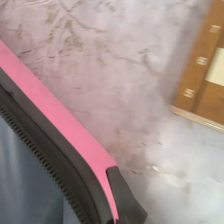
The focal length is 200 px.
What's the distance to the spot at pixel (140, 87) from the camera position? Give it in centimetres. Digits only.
20.0
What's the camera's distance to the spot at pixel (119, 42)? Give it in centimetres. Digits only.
21.7
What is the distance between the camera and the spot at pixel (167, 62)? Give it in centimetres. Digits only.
19.6
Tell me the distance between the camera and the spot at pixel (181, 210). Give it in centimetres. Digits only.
17.0
